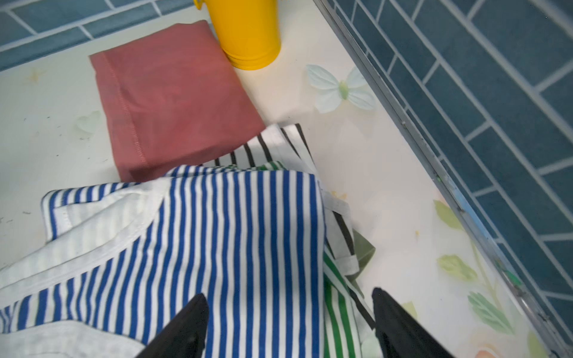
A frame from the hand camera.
> In this image, how far are the gripper's fingertips from the cloth at (182, 115) in mm? Just the number.
255
